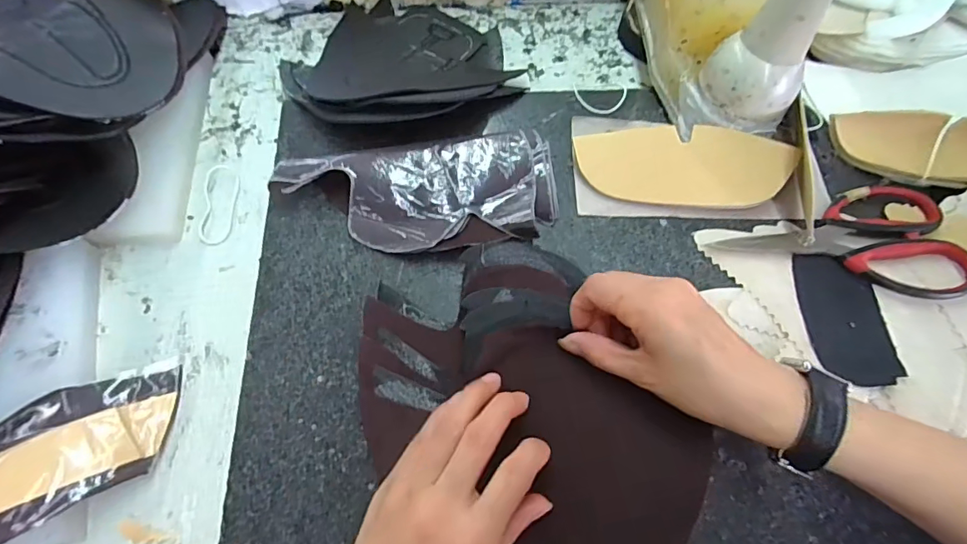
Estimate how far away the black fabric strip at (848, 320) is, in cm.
34.7
